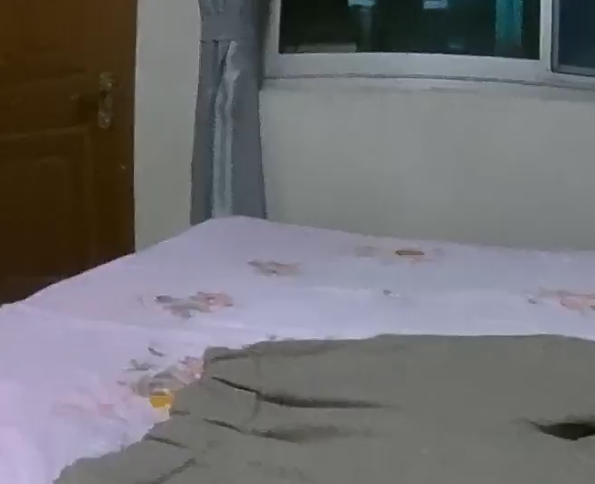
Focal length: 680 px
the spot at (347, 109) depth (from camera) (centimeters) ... 199
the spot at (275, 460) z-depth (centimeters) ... 38
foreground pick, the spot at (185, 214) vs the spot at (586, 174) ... spot at (586, 174)
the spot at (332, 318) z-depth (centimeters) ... 78
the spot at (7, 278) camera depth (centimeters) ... 231
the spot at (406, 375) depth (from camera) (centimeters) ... 53
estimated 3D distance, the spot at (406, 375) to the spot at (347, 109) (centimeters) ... 155
